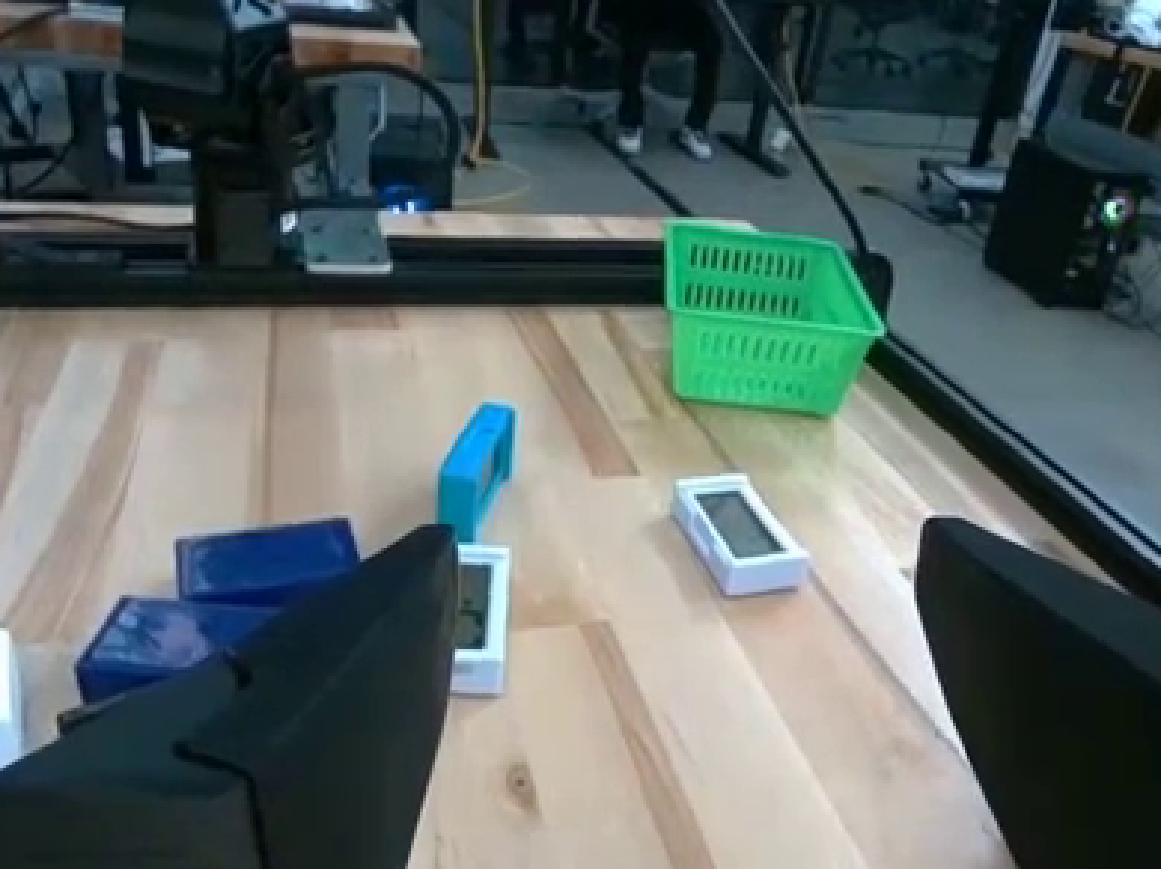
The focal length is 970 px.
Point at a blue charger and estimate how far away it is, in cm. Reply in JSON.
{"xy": [251, 566], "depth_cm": 33.8}
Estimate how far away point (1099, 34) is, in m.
3.327
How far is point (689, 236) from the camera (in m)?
0.612
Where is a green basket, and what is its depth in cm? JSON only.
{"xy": [754, 293], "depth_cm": 62.4}
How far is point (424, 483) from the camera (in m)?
0.428
